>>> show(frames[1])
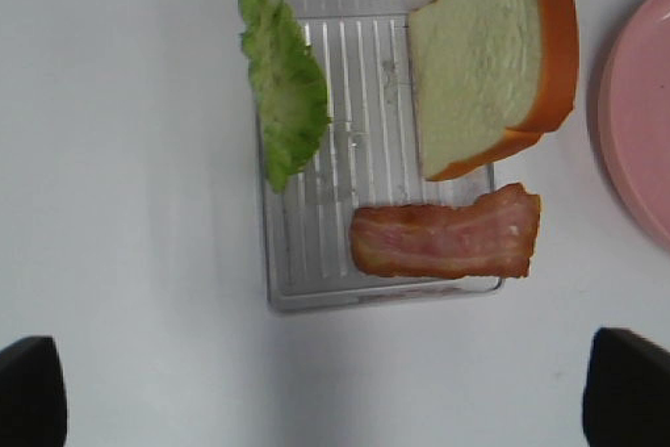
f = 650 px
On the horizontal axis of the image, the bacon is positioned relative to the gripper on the right.
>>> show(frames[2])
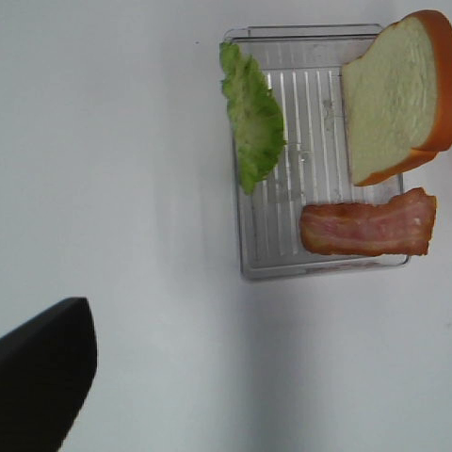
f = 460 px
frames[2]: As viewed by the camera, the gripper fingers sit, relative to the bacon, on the left.
